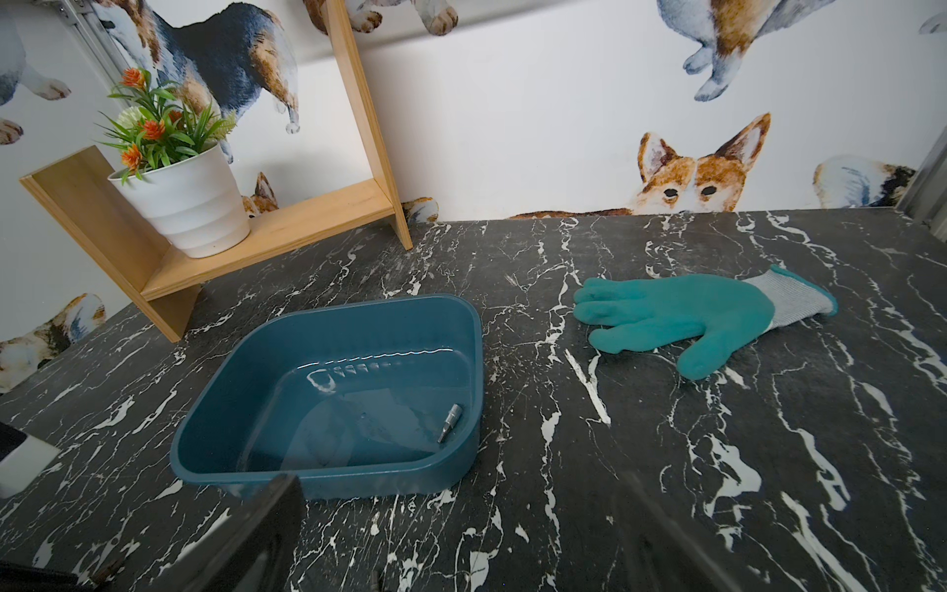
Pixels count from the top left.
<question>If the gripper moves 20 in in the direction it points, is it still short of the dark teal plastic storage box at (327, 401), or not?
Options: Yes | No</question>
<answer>No</answer>
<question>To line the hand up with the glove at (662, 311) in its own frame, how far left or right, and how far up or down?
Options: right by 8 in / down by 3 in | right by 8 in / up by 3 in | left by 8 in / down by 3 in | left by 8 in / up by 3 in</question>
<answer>right by 8 in / down by 3 in</answer>
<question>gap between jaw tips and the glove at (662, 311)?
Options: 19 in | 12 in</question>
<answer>12 in</answer>
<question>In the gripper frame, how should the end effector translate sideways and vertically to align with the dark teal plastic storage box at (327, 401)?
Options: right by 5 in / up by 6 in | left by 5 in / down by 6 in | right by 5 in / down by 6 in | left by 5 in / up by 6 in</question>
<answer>left by 5 in / down by 6 in</answer>
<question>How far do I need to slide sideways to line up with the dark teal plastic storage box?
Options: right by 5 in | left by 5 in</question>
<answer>left by 5 in</answer>
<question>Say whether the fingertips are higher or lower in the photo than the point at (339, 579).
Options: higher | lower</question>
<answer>higher</answer>
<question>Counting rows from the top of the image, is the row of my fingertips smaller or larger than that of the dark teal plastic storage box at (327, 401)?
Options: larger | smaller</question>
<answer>larger</answer>
